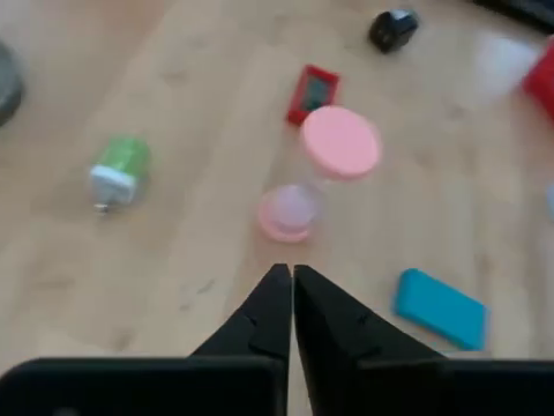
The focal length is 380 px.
The image puts the pink timer at (321, 173) at a depth of 19.4 cm.
The pink timer at (321, 173) lies at a distance from the surface at (239, 329) of about 13.7 cm.
Between the surface at (548, 104) and the surface at (128, 194), the one closer to the camera is the surface at (128, 194).
The distance between the camera and the surface at (534, 123) comes out to 43.4 cm.
From the viewpoint of this photo, the surface at (292, 148) is 31.6 cm away.
